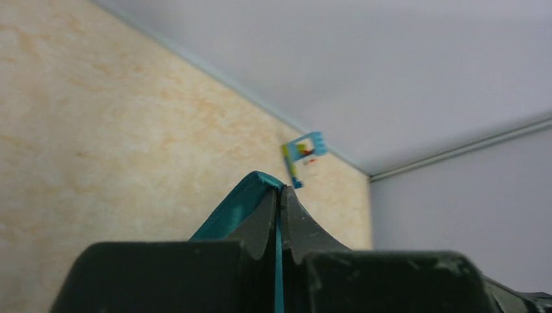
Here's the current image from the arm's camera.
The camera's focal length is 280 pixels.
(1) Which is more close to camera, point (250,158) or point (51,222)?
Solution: point (51,222)
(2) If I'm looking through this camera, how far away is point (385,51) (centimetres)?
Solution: 64cm, roughly.
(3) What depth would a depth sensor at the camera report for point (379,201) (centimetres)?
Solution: Approximately 106cm.
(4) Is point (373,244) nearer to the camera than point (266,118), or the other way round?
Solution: Point (266,118) is the nearer one.
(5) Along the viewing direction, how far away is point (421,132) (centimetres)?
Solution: 87cm.
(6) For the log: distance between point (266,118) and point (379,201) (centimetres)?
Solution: approx 56cm
